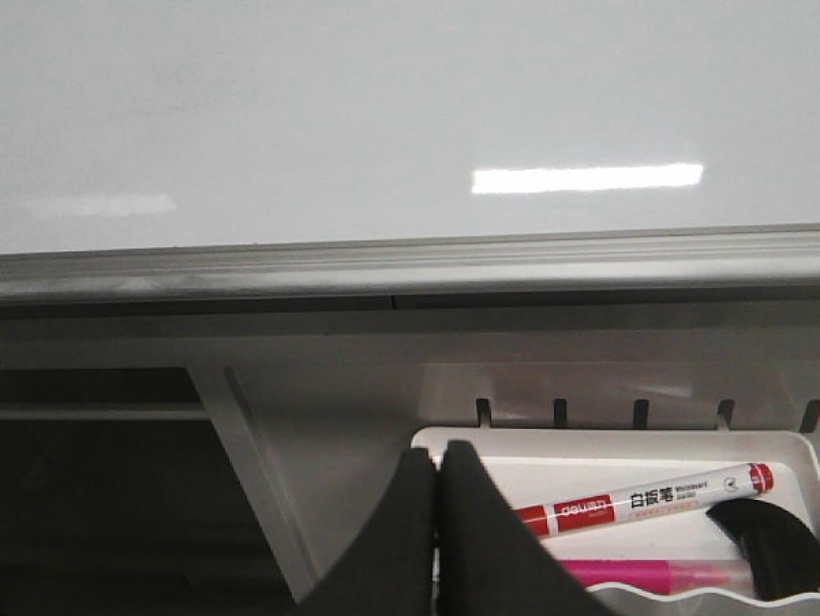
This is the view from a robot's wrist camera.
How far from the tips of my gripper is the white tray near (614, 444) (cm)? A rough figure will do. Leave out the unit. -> 25
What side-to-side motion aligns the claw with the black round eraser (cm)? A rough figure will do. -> right by 15
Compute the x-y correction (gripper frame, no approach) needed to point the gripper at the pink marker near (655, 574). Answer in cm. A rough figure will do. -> right by 10 and down by 14
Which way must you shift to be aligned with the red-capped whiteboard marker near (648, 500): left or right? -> right
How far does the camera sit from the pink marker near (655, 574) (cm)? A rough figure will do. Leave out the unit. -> 30
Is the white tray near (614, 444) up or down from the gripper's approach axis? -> down
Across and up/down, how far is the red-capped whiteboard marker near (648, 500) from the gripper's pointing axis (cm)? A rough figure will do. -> right by 10 and down by 13
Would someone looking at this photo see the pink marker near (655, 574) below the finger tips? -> yes
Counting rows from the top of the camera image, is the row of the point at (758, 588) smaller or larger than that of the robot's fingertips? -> larger
